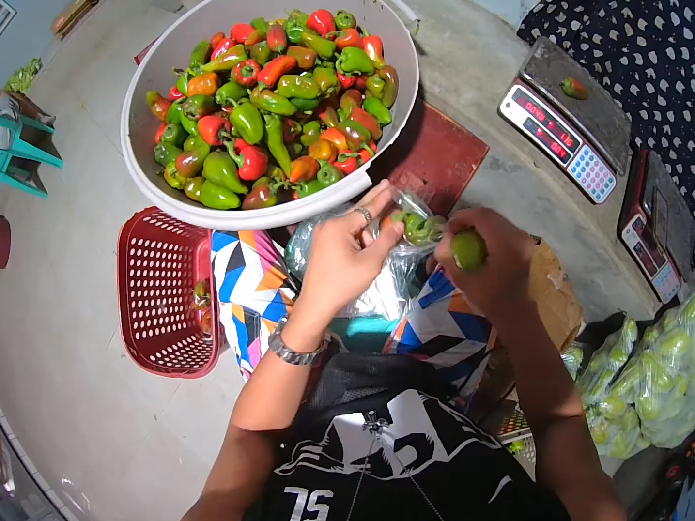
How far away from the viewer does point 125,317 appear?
0.62 meters

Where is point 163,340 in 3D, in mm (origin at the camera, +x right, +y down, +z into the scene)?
(-545, 243, 747)

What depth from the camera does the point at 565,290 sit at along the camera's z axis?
2.479 ft

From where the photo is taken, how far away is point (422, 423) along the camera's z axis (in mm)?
288

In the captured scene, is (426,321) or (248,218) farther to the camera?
(426,321)

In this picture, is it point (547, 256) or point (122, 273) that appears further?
point (547, 256)

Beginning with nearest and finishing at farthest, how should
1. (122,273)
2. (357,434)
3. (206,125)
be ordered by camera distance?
(357,434) < (206,125) < (122,273)

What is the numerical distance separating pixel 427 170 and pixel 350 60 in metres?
0.27

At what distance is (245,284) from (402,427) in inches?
11.82

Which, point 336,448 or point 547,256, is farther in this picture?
point 547,256

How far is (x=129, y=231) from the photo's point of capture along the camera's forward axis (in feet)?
2.09

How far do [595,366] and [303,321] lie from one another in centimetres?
87.7

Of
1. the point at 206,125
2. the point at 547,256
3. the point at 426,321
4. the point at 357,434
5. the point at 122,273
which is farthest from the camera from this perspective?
the point at 547,256

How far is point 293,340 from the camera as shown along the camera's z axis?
1.041ft

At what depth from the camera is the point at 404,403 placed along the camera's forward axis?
32.8cm

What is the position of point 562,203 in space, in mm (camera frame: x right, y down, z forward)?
(503, -127, 559)

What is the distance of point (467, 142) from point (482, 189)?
0.26 metres

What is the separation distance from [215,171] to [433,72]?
0.51 metres

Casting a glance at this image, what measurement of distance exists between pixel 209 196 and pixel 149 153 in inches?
7.58

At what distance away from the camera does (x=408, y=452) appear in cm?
26.4

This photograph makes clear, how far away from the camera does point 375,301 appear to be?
0.56 m

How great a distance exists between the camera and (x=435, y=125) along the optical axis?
0.58 meters

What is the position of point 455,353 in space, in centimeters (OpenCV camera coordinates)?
(17.7, 15.3, 45.0)
